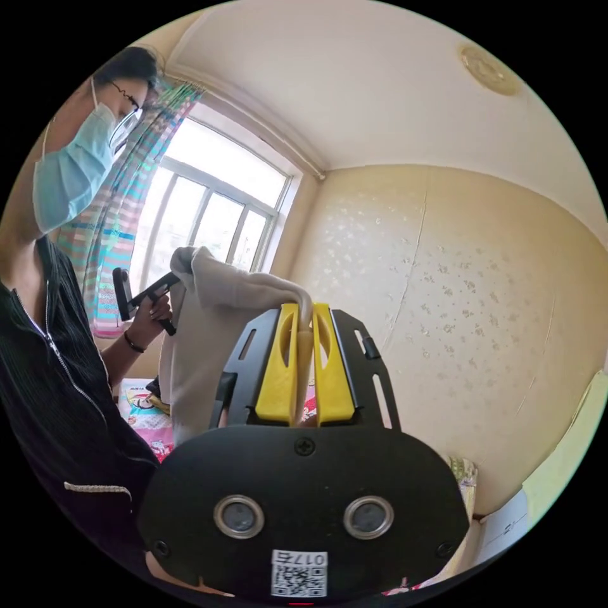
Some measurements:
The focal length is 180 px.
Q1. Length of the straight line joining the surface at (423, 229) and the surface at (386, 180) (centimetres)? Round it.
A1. 73 centimetres

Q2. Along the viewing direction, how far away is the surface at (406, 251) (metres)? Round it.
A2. 1.38 metres

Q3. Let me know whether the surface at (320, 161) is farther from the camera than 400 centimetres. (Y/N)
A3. N

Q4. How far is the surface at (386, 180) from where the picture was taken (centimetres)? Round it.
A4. 149 centimetres

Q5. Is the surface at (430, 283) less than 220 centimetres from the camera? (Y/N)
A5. Y

